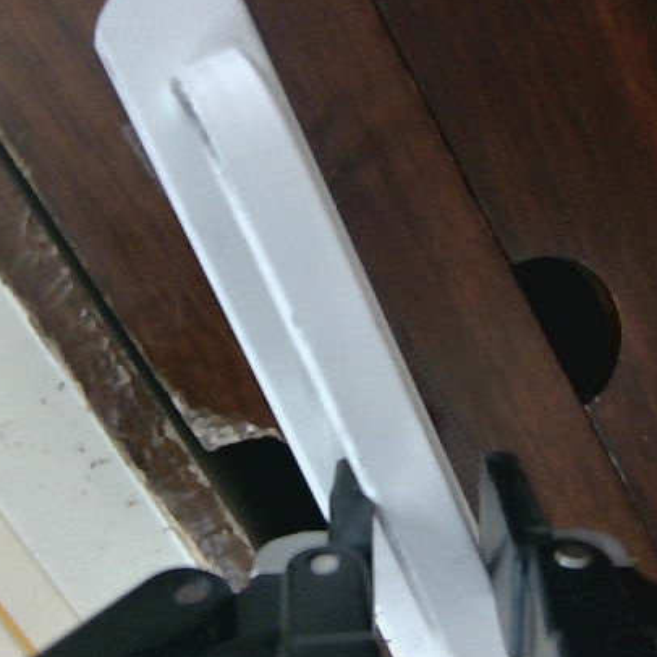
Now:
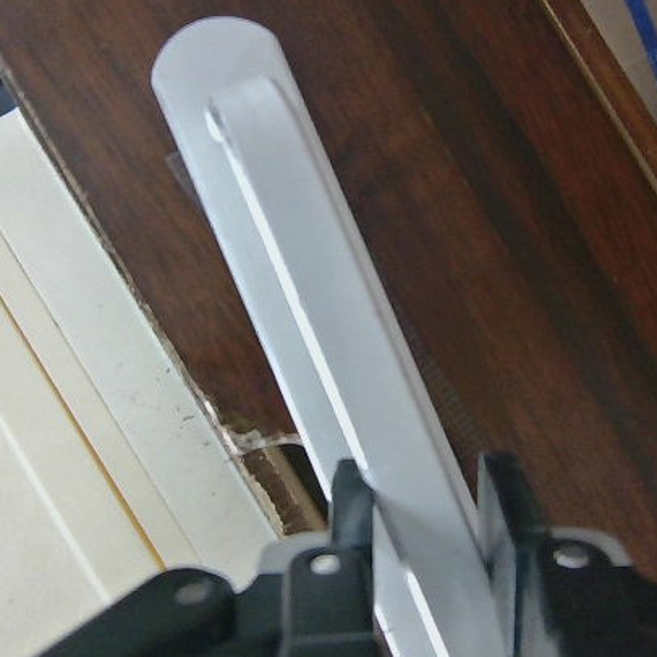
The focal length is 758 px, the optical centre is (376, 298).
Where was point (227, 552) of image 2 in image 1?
out of view
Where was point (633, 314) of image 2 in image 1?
out of view
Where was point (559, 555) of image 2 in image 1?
on the gripper
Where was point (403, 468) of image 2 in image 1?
moved
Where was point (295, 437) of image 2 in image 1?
moved
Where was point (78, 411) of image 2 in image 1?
out of view
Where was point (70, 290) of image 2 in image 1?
out of view
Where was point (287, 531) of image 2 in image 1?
hidden
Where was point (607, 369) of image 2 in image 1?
out of view
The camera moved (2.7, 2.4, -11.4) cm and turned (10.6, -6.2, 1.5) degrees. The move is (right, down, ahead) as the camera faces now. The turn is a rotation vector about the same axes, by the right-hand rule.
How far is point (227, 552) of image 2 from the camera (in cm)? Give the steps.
Same point in image 1: out of view, so can't triangulate
Depth by eye ≈ 26.9 cm
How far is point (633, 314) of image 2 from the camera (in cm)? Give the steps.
Same point in image 1: out of view, so can't triangulate
Depth by eye ≈ 28.8 cm
